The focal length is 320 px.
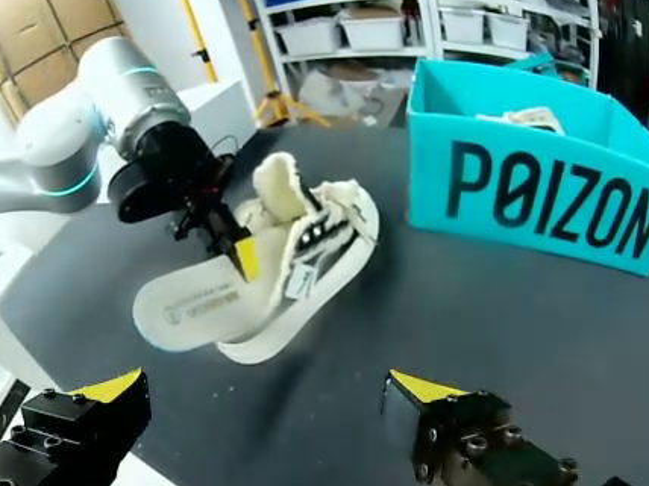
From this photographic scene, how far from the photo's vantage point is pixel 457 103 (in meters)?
0.514

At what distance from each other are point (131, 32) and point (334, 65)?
5.244 feet

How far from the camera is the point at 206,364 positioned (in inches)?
11.87

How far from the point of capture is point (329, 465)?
0.713 ft

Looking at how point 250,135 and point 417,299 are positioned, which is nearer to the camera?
point 417,299

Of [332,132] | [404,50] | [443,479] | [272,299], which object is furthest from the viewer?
[404,50]

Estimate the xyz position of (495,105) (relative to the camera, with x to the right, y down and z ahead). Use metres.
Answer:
(0.317, -0.248, 0.482)

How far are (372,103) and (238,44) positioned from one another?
1.065 meters

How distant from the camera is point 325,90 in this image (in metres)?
2.466

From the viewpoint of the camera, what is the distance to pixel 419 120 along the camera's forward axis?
0.305m

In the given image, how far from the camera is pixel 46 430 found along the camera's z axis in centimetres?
4.8

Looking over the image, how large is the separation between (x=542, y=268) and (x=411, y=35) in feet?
6.822

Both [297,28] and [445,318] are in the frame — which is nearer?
[445,318]

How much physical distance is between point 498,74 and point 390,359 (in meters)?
0.499

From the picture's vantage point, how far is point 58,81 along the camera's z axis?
953mm

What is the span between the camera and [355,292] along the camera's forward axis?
0.347 m

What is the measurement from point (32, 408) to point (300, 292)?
26.1cm

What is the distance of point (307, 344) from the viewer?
307mm

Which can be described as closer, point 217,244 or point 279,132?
point 217,244

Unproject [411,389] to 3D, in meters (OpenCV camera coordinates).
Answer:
(0.027, 0.043, 0.086)

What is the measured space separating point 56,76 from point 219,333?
1.573 m

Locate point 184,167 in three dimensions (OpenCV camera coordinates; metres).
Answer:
(-0.130, -0.074, 0.278)

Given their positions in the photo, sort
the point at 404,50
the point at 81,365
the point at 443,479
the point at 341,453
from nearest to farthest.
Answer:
the point at 443,479
the point at 341,453
the point at 81,365
the point at 404,50
